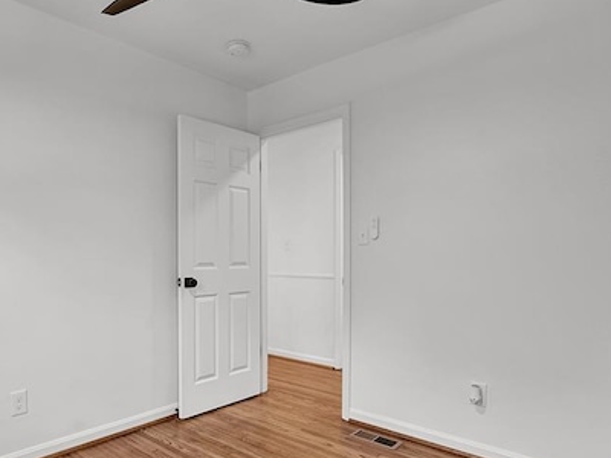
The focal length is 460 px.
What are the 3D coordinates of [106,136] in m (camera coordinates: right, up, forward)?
(-1.21, 0.56, 2.70)

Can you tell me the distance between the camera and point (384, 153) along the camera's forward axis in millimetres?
3022

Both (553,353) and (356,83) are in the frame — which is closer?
(553,353)

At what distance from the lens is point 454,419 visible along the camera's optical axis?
8.81ft

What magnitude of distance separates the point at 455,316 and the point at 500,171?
0.81 m

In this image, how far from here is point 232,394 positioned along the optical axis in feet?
10.9

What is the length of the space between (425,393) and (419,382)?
7 centimetres

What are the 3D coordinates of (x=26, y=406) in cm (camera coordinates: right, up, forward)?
(-149, -95, 223)

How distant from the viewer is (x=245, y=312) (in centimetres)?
346

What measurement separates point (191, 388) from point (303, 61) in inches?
92.5

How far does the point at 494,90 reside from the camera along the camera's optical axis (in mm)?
2663

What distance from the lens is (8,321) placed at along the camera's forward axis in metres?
2.18

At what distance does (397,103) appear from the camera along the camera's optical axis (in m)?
2.98

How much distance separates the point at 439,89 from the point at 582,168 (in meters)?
0.86

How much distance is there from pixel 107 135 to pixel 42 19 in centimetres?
68

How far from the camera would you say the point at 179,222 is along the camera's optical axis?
3.00m

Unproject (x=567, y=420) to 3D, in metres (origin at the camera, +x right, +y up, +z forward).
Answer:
(1.25, -0.94, 2.37)

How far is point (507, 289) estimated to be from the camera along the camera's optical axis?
256 centimetres

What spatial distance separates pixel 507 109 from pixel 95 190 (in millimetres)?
2303

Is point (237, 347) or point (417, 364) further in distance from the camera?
point (237, 347)

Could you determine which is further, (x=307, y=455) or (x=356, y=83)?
(x=356, y=83)
